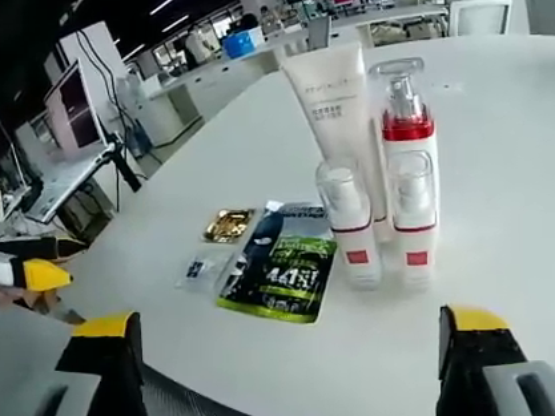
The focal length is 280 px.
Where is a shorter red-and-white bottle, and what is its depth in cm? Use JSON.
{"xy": [342, 193], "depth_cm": 16.9}
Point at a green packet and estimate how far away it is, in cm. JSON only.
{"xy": [278, 279], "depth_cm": 26.9}
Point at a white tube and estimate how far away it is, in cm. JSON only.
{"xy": [328, 77], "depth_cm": 18.5}
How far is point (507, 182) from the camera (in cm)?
24.8
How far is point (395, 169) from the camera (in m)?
0.16
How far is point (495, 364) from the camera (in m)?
0.05
